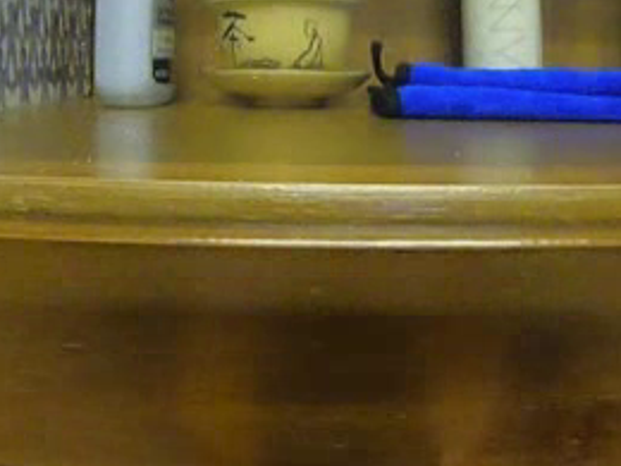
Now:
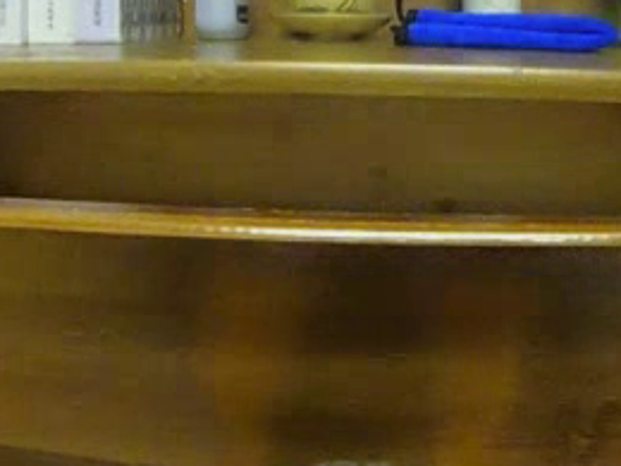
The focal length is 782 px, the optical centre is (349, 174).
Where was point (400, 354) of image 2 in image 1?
moved
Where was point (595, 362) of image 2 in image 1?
moved
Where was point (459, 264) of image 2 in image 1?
moved
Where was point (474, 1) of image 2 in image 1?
[479, 51]
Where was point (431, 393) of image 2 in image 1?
moved
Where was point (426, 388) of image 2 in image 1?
moved
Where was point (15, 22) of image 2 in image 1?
out of view
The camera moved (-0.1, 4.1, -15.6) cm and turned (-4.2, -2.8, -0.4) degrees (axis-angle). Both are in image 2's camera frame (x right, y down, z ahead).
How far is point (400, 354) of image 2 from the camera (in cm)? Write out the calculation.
In image 1: it moved, so can't triangulate
Estimated depth: about 14.1 cm
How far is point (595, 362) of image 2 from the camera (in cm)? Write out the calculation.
In image 1: it moved, so can't triangulate
Estimated depth: about 14.1 cm
